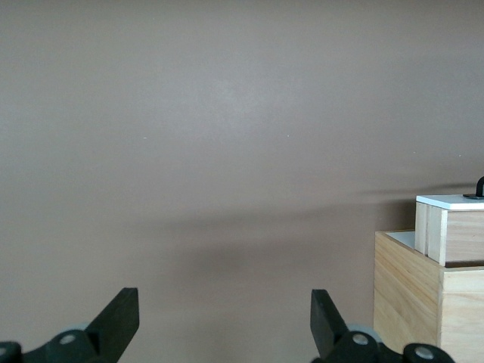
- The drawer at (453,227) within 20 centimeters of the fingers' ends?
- No
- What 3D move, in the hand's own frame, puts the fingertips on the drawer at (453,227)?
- Right 31.6 centimeters; down 2.3 centimeters; forward 26.0 centimeters
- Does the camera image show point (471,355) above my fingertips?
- No
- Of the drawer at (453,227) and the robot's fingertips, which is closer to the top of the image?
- The drawer at (453,227)
